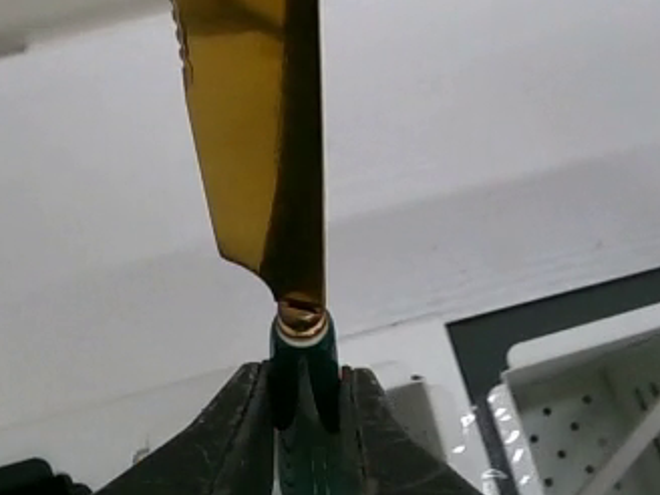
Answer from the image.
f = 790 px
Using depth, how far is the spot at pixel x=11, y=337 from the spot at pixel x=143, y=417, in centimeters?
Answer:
16.0 cm
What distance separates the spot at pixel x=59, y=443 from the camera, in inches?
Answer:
7.5 in
